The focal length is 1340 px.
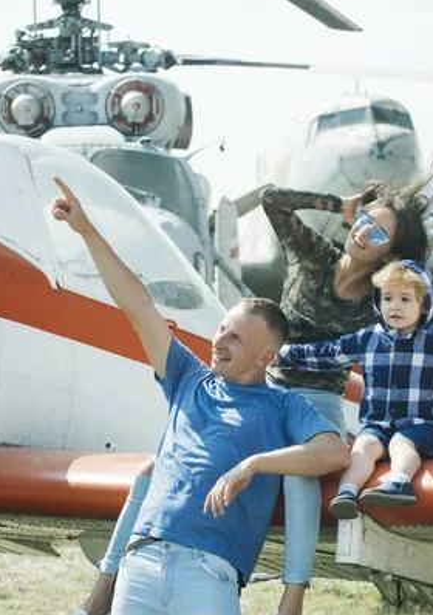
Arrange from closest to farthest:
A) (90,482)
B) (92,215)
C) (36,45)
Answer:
1. (90,482)
2. (92,215)
3. (36,45)

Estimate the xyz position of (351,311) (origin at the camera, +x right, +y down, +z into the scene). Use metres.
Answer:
(0.44, 0.01, 4.34)

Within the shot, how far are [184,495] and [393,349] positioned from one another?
0.79 metres

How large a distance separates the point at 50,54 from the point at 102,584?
12.7 metres

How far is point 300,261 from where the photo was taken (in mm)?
4435

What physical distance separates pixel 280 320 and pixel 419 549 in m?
0.93

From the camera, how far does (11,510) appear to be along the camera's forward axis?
464 cm

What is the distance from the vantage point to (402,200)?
14.4ft

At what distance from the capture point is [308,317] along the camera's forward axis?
14.3 feet

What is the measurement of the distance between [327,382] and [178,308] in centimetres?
141

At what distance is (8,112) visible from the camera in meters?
13.7

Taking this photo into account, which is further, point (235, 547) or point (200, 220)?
point (200, 220)

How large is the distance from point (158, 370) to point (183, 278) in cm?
187

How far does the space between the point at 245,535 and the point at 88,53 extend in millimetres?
12862

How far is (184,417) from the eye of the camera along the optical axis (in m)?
3.73

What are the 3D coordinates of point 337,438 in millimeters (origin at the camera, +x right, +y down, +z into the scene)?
(332, 357, 3657)

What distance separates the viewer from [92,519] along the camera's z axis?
4476 millimetres

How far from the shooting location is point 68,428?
208 inches

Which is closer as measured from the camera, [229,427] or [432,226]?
[229,427]

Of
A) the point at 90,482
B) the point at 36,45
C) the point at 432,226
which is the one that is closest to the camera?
the point at 90,482

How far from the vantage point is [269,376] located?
440 centimetres

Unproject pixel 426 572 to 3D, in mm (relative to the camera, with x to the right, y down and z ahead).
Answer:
(686, 868, 4373)

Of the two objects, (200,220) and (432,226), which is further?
(432,226)
